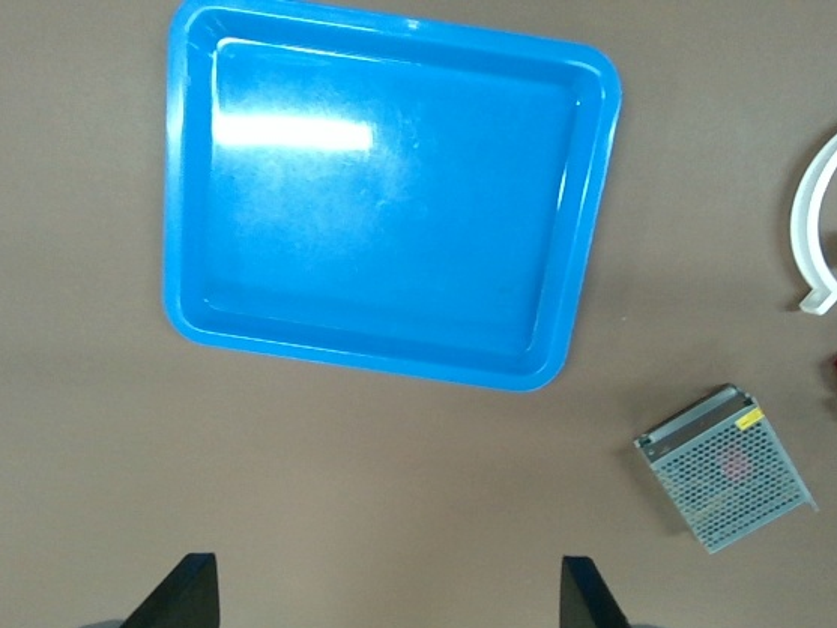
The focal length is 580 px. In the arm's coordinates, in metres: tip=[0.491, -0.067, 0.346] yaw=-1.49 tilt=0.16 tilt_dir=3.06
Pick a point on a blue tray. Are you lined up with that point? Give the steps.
Blue tray: at (385, 179)
Where the gripper would land: (423, 338)
Gap right in the image ≈ -0.027 m
Gap up in the image ≈ 0.133 m
Image right, in the arm's axes = (cos(yaw), sin(yaw)) = (cos(-1.49), sin(-1.49)) = (0.081, -0.997)
Image up, in the arm's axes = (-sin(yaw), cos(yaw)) = (0.997, 0.081)
Move = gap right · image right + gap up · image up = -0.027 · (0.081, -0.997) + 0.133 · (0.997, 0.081) = (0.130, 0.038) m
Goal = tip + move = (0.491, -0.067) + (0.130, 0.038) = (0.621, -0.029) m
Distance to move = √(0.130² + 0.038²) = 0.135 m
Lined up (within 0.02 m)? 0.135 ≥ 0.02, so no
